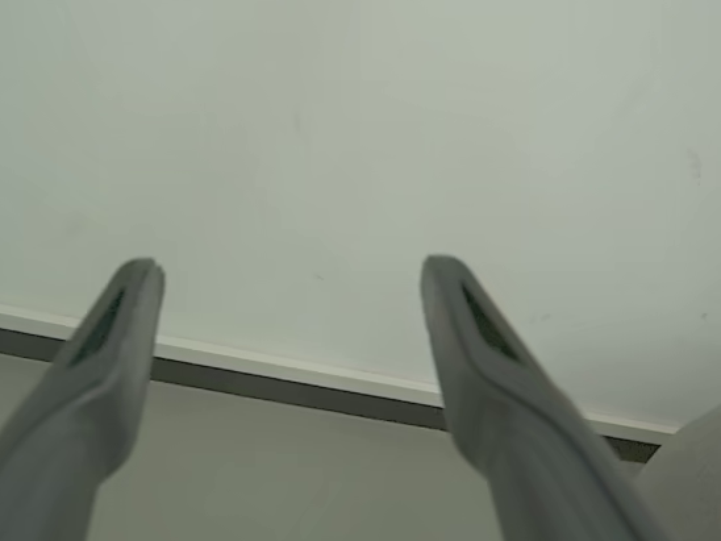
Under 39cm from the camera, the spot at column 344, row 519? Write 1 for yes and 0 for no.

0

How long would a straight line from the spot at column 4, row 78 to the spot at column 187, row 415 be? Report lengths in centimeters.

42.8cm

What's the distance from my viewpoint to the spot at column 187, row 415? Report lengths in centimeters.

75.7cm

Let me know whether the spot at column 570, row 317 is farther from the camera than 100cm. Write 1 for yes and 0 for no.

0

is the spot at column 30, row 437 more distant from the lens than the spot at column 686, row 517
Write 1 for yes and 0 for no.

0

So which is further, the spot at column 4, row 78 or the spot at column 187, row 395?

the spot at column 187, row 395

